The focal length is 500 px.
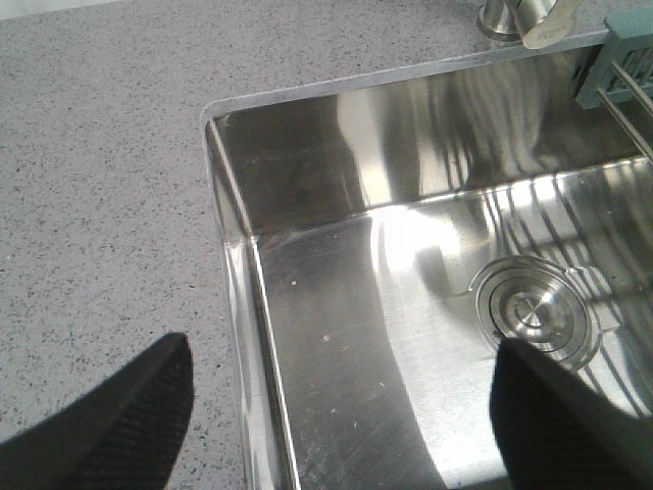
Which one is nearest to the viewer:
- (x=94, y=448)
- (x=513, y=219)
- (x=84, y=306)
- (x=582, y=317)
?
(x=94, y=448)

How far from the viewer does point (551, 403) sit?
9.3 centimetres

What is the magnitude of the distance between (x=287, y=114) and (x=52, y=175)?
19.8 cm

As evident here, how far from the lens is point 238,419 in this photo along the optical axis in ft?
0.969

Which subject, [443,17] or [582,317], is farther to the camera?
[582,317]

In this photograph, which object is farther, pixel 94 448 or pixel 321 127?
pixel 321 127

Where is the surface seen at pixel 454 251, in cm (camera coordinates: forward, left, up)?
(57.3, -16.0, -2.9)

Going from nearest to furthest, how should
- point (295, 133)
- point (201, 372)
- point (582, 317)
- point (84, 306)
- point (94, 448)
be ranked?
1. point (94, 448)
2. point (201, 372)
3. point (84, 306)
4. point (295, 133)
5. point (582, 317)

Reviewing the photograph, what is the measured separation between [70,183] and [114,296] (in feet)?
0.357

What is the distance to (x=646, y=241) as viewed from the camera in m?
0.577

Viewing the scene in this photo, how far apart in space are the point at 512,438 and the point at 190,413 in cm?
7.0

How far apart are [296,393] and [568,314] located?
11.63 inches

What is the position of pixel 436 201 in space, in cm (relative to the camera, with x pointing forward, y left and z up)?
(60.6, -14.7, 2.9)

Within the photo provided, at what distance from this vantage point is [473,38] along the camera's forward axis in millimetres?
467

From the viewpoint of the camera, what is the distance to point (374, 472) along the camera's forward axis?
457 mm

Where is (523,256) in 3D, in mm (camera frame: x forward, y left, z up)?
(569, -236, -34)

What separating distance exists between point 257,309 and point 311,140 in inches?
7.38

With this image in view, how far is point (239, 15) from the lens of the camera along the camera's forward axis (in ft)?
1.616

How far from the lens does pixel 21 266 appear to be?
1.145 feet

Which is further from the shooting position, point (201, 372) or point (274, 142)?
point (274, 142)

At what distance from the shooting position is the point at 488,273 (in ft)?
1.832

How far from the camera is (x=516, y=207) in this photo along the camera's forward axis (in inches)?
23.65

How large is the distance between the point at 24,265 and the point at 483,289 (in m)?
0.433
